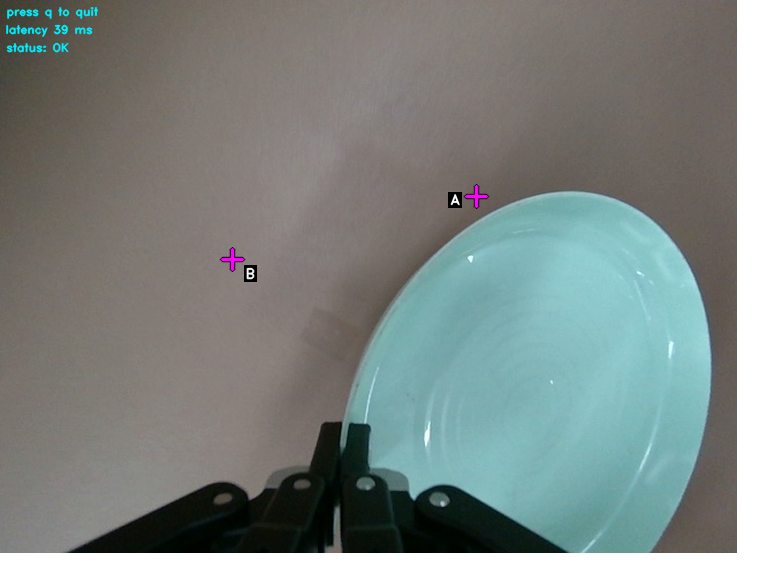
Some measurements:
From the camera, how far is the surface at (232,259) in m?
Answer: It's roughly 0.248 m from the lens.
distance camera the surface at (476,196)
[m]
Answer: That's 0.234 m.
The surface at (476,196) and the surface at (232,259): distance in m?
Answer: They're about 0.137 m apart.
